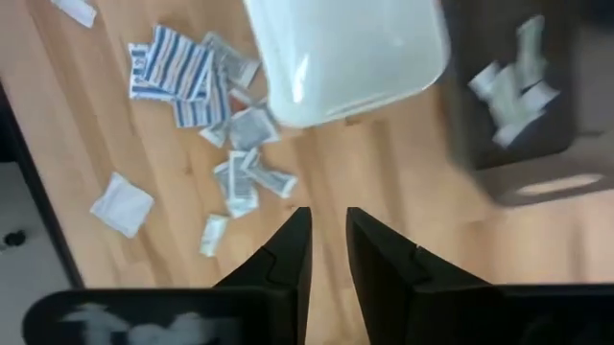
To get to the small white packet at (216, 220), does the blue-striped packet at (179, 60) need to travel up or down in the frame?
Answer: Down.
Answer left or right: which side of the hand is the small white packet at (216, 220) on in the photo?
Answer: Left.
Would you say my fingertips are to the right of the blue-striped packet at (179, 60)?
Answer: Yes.
